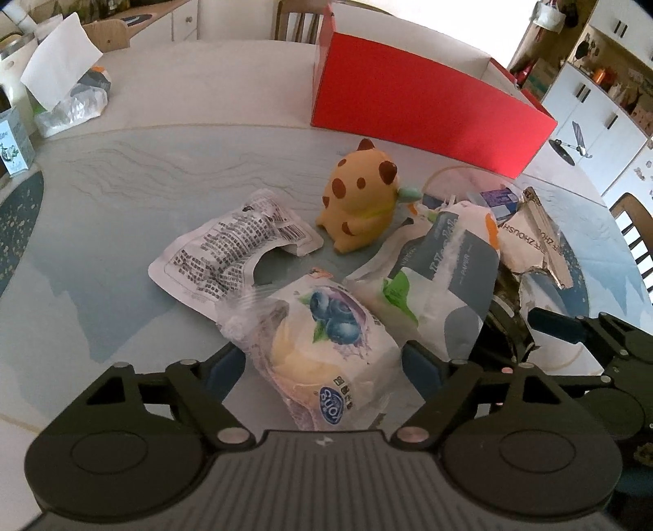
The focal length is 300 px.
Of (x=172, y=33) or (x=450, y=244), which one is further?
(x=172, y=33)

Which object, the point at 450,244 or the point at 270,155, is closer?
the point at 450,244

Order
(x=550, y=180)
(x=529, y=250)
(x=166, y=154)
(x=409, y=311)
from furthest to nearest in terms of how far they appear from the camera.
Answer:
(x=550, y=180)
(x=166, y=154)
(x=529, y=250)
(x=409, y=311)

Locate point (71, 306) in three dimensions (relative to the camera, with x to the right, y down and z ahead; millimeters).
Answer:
(-170, 24, 153)

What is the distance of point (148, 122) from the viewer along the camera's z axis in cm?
25.8

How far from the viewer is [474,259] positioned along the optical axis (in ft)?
0.555

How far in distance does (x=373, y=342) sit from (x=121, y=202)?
21.5cm

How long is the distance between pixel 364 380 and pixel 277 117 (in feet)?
0.902

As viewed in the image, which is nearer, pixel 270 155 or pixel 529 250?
pixel 529 250

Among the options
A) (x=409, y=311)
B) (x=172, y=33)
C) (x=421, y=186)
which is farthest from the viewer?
(x=172, y=33)

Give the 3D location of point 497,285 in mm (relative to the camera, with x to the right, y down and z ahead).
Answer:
(129, 10, 200)

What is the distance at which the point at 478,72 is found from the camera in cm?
37.9

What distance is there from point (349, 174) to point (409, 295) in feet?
0.245

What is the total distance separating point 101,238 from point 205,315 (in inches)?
4.39

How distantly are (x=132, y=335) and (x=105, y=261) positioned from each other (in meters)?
0.062

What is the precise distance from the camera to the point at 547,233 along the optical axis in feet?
0.709

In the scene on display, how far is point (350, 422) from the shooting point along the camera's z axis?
12.8cm

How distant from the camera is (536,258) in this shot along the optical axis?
0.198m

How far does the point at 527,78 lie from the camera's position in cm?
188.4

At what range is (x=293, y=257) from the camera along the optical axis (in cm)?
20.6

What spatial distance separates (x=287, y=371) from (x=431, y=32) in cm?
48.8

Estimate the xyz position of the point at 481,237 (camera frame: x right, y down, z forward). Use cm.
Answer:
(10.0, -2.2, 17.3)

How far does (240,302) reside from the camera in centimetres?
16.3
